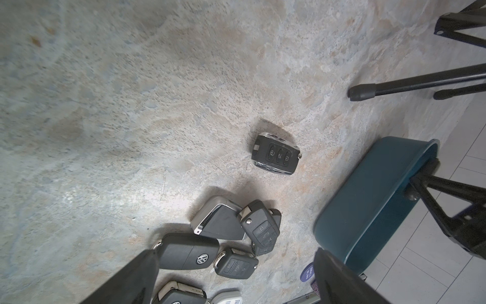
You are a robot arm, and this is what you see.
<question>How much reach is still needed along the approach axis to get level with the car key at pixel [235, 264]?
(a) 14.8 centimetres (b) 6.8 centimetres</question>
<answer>(b) 6.8 centimetres</answer>
